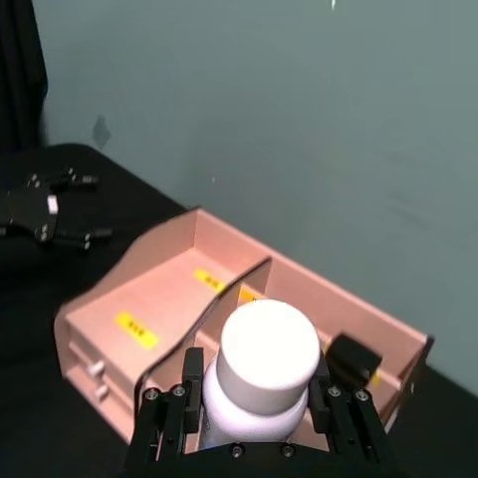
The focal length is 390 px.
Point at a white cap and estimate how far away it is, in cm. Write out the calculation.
Location: (254, 367)
Endpoints: (240, 407), (290, 306)
Size in the image = √((290 − 240)² + (407 − 306)²) = 113 px
Real size ≈ 3.8 cm
Distance = focal length × real size / size in the image = 390 × 3.8 / 113 = 13.1 cm
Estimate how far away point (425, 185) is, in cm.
43.7
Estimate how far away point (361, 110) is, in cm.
45.6
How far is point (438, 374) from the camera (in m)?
0.477
